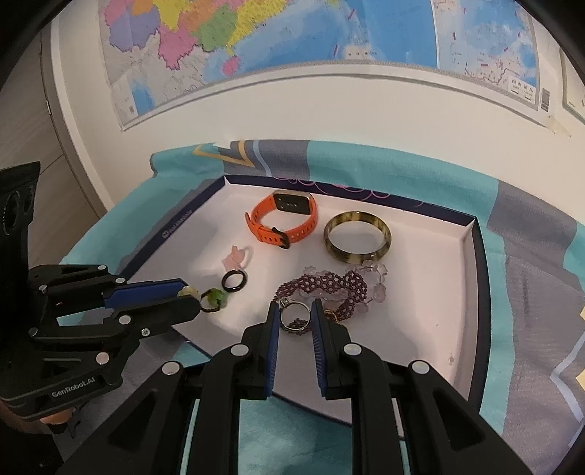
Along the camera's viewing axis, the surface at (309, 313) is 15.5 cm out.
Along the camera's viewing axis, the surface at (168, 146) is 42.9 cm out.
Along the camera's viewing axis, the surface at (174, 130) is 38.4 cm out.
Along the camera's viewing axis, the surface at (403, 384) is 6.4 cm out.
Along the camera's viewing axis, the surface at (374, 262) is 17.3 cm out.
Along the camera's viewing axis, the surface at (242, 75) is 24.5 cm out.
